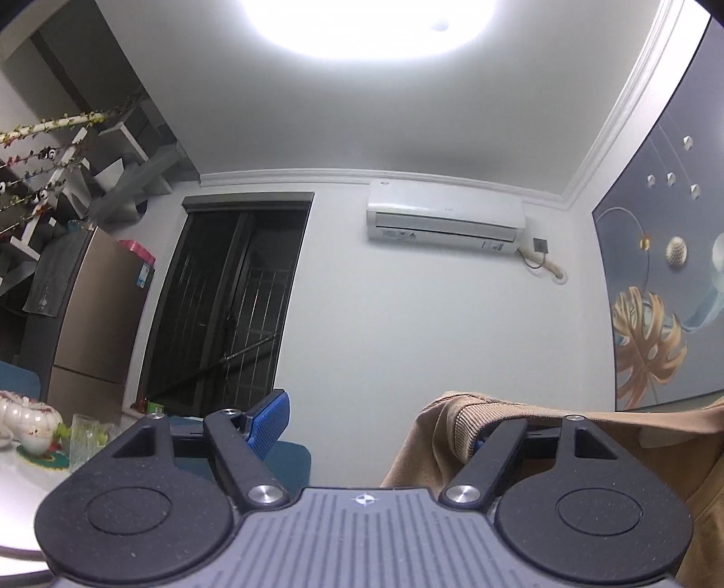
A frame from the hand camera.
Between point (x=597, y=72) and point (x=315, y=289), the more distant from the lens is point (x=315, y=289).
From where the picture was taken, point (x=229, y=136) is about 1.6 m away.
In this image, the depth of point (x=506, y=363) is roughly 1.5 m.
The real-world distance between point (x=597, y=72) and point (x=178, y=115) is approximately 2.1 m.
The distance of point (x=229, y=136) from point (x=506, y=363) is about 1.9 m.
The camera's distance to point (x=460, y=160) comes out to 1.6 m.
Point (x=518, y=337) appears at a camera distance of 1.5 m.
